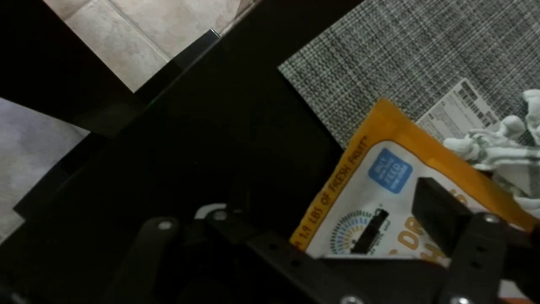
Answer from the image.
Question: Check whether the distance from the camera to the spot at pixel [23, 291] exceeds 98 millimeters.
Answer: Yes.

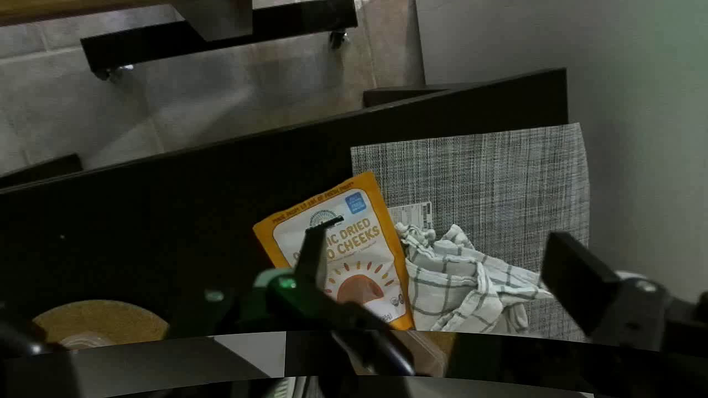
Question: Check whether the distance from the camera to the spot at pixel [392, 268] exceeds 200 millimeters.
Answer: Yes.

